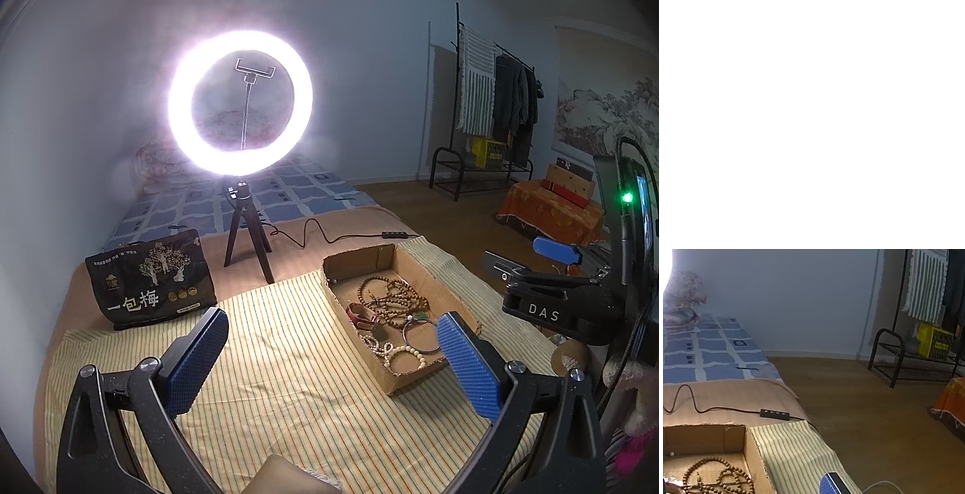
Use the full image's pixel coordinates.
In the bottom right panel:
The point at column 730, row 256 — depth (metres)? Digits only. 1.48
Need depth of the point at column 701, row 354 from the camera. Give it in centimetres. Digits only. 88
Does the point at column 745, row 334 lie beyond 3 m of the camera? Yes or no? No.
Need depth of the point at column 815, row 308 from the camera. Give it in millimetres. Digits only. 1910
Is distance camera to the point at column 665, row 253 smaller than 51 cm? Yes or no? Yes.
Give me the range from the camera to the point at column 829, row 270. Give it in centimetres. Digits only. 183
